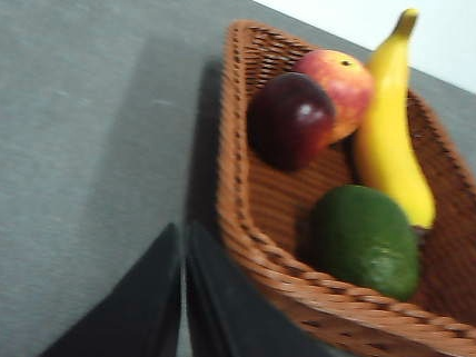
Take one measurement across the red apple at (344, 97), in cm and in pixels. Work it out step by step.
True span ≈ 6.6 cm
Endpoints: (323, 49), (357, 124)
Span in the image = sqrt((357 - 323)^2 + (124 - 49)^2) = 82 px
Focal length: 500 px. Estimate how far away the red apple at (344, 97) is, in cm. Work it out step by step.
Depth = focal length * true span / span in the image = 500 * 6.6 / 82 = 40.2 cm
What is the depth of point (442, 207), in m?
0.358
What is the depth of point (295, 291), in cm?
21.5
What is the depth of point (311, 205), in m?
0.353
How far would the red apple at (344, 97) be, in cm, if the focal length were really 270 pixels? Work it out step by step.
Depth = focal length * true span / span in the image = 270 * 6.6 / 82 = 21.7 cm
